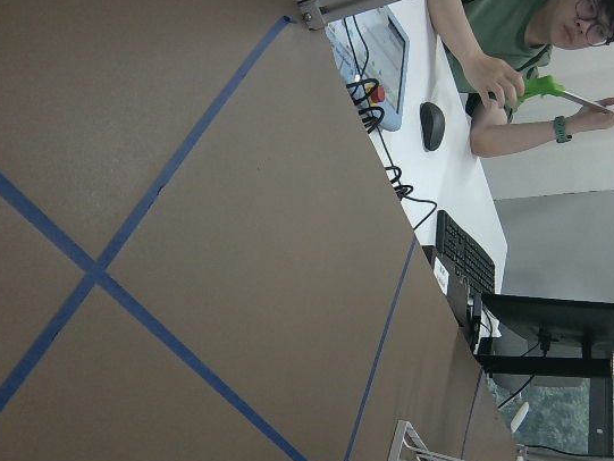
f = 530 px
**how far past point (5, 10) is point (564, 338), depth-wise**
About 826 millimetres

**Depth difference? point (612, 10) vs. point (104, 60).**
About 808 millimetres

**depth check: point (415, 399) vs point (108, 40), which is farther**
Point (415, 399)

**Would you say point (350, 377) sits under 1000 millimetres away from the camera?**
Yes

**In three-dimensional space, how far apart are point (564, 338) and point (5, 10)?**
About 1178 millimetres

